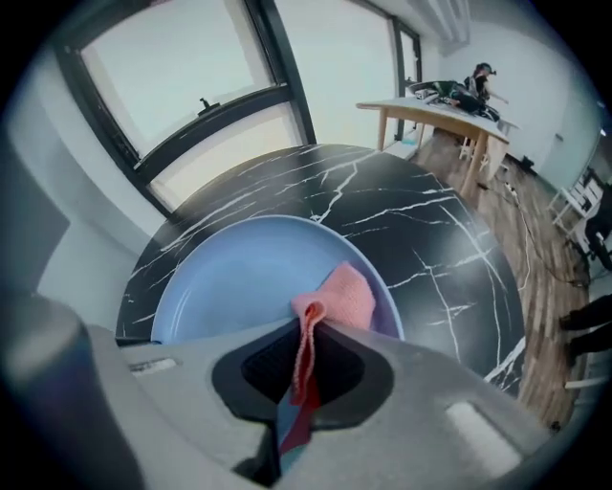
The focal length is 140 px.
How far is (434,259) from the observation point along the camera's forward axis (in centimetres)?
11.3

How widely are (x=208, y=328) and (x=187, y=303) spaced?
0.145 feet

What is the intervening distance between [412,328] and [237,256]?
0.600ft

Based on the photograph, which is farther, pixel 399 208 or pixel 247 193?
pixel 247 193

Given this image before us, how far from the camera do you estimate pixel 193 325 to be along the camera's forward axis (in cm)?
12.6

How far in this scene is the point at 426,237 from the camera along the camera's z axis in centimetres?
12.8

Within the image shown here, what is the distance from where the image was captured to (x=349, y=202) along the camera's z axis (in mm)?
184

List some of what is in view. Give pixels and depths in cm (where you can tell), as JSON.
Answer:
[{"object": "cloth", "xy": [339, 297]}, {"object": "wooden table", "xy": [435, 115]}, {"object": "plate", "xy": [244, 277], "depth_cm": 14.5}]

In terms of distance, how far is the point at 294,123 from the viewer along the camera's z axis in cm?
75.9

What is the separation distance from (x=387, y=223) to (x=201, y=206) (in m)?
0.406

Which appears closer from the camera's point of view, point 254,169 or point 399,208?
point 399,208

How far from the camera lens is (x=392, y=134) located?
5.001ft

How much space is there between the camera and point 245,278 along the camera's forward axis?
144mm

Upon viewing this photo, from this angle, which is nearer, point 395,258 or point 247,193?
point 395,258

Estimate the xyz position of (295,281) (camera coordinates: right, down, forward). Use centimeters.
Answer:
(-1.1, 3.4, 13.2)

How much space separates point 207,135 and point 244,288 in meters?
0.765

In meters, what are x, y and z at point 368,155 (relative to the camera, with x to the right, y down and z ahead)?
(0.121, -0.179, 0.248)

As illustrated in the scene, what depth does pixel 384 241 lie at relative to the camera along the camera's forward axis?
0.139 meters
